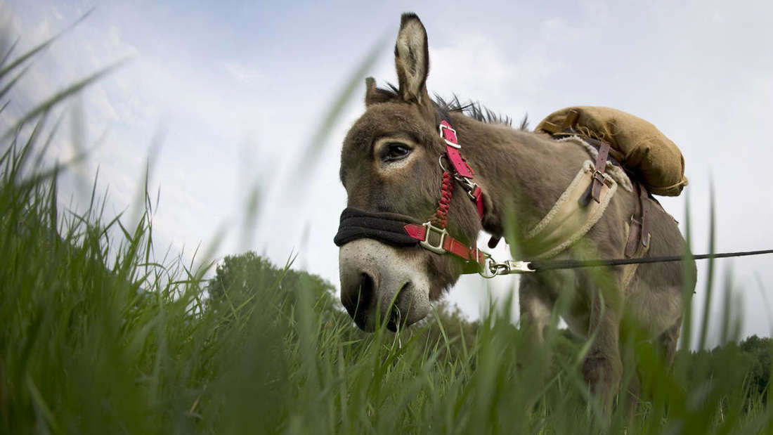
| depth at point (378, 196) | 112.2 cm |
| point (378, 196) / the braided red cord @ (443, 201) distance | 14.0 cm |
| far object the beige sack vs the braided red cord | the beige sack |
| the red halter depth | 113.7 cm |
| point (600, 353) camera range | 118.2 cm |
| point (382, 282) distance to camera | 104.8 cm |
| point (440, 249) distance to camera | 110.7 cm |
